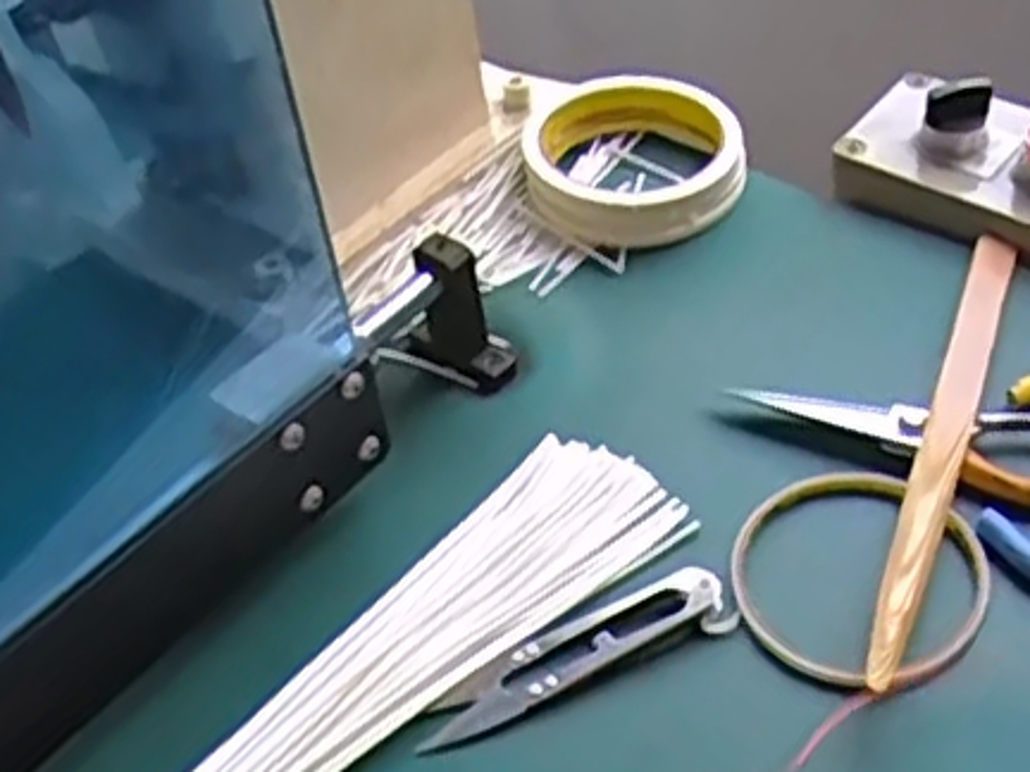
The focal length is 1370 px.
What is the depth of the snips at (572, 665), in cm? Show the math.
Opposite edges: (418, 747), (738, 613)
Actual size: about 10.8 cm
Size in pixels = sqrt((738 - 418)^2 + (747 - 613)^2) = 347 px
Distance from the camera = focal length * actual size / size in pixels = 1370 * 10.8 / 347 = 42.6 cm
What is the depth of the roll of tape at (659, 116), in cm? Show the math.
Opposite edges: (521, 160), (746, 160)
Actual size: about 9.7 cm
Size in pixels = 746 - 521 = 225 px
Distance from the camera = focal length * actual size / size in pixels = 1370 * 9.7 / 225 = 59.1 cm
